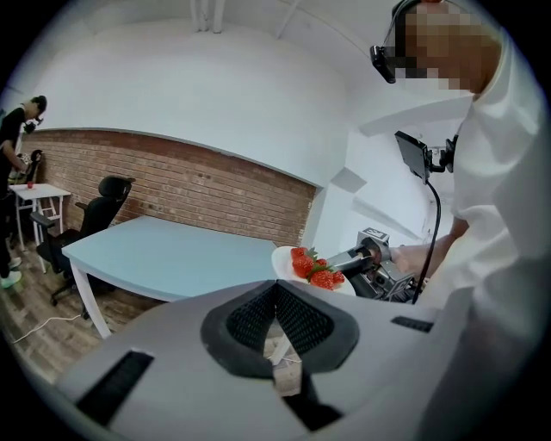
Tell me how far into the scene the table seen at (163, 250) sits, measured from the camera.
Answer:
~52.9 cm.
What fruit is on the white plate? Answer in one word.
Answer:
Strawberries
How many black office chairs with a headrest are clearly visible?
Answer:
One
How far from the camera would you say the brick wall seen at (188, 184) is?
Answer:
~95.6 cm.
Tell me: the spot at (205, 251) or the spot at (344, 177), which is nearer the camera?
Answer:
The spot at (205, 251).
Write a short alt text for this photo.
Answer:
Two people working in a room with tables
